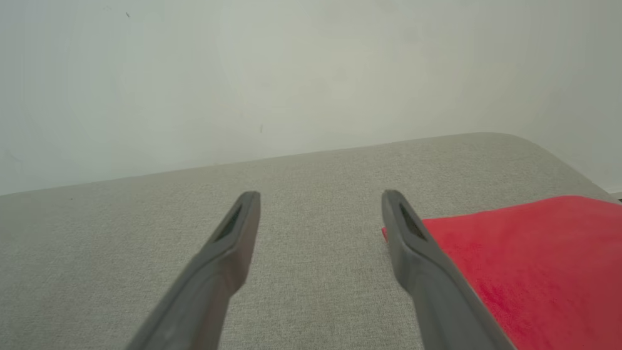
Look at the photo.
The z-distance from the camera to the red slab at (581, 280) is 186 millimetres.
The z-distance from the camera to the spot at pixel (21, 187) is 694 millimetres.
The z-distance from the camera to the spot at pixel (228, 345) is 223 millimetres.
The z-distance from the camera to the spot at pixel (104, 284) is 285 millimetres.
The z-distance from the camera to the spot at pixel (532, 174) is 347 millimetres.
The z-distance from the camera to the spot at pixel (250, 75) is 558 millimetres.
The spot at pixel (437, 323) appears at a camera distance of 66 millimetres.
